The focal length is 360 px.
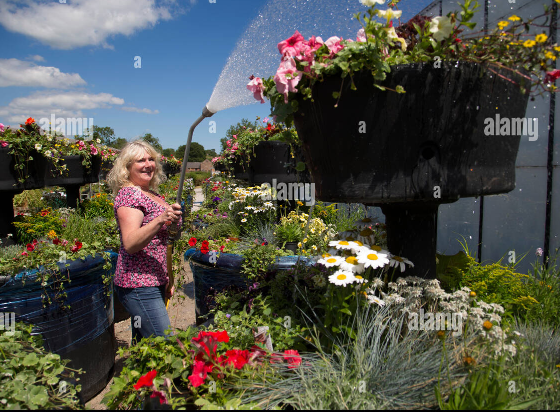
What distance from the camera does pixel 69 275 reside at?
8.13 ft

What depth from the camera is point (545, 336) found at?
1.43 metres

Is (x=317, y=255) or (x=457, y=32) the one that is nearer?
(x=457, y=32)

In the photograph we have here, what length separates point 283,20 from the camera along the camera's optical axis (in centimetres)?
154

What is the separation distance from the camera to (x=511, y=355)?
1.17 m

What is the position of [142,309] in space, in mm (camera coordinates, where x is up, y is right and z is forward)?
(-632, -838, 2186)

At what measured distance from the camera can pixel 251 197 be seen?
4.18 meters

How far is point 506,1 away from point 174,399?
12.6ft

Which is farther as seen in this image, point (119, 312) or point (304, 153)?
point (119, 312)

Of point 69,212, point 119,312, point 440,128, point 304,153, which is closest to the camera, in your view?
point 440,128

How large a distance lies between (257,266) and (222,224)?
170cm

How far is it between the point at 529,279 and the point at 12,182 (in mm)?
3902

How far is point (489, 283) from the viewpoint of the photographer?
1.99 metres

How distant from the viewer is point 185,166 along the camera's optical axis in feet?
6.07

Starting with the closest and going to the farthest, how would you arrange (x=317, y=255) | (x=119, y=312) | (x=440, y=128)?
(x=440, y=128) < (x=317, y=255) < (x=119, y=312)

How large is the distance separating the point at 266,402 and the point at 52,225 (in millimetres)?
3460

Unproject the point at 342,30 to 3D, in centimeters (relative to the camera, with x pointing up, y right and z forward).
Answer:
(74, 26, 153)

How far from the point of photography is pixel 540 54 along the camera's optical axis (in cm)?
114

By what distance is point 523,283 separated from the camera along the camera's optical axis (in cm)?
227

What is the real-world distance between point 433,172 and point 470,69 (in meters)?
0.33

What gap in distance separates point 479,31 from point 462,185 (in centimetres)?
54

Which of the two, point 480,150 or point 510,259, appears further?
point 510,259

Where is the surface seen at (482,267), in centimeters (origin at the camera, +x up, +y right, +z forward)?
(-36, 119, 207)
